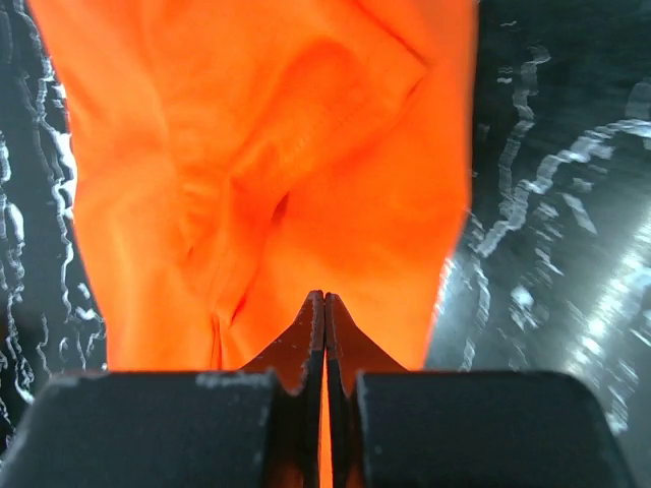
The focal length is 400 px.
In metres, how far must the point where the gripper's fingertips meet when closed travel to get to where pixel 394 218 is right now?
0.057

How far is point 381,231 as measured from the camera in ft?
0.611

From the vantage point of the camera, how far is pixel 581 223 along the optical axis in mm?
163

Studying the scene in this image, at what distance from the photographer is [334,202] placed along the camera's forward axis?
19.0cm

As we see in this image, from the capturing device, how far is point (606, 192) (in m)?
0.155

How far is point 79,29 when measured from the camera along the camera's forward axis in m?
0.194

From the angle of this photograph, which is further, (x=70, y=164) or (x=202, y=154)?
(x=70, y=164)

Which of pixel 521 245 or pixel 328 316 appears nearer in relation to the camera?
pixel 328 316

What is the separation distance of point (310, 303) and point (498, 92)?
11.0 cm

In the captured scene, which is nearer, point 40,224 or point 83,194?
point 83,194

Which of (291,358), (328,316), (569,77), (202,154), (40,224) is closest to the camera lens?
(291,358)

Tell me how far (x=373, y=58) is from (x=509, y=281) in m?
0.114

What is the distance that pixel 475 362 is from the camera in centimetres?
20.3

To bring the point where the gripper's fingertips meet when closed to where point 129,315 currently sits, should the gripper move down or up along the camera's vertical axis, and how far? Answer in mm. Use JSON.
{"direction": "down", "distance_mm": 23}

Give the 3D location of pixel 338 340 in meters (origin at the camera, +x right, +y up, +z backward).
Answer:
(0.002, -0.021, -0.092)

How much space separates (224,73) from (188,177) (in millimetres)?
56

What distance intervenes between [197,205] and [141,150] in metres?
0.042

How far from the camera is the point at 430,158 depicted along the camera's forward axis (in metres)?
0.169

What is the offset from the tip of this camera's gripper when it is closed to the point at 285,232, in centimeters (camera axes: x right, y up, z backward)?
(-2.1, 2.8, -5.4)

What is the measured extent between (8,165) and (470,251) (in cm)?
28.2

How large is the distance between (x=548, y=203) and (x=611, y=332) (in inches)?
2.66

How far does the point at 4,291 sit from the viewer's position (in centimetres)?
30.6

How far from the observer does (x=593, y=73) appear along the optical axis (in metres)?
0.142

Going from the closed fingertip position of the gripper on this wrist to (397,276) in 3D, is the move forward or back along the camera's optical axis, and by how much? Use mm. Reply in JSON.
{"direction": "forward", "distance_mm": 42}

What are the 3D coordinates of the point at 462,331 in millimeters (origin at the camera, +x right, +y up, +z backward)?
(66, -42, -199)

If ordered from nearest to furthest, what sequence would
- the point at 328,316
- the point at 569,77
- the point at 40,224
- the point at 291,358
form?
the point at 291,358 < the point at 328,316 < the point at 569,77 < the point at 40,224

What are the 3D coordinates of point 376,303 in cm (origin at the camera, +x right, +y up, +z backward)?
(2.3, -2.7, -19.7)
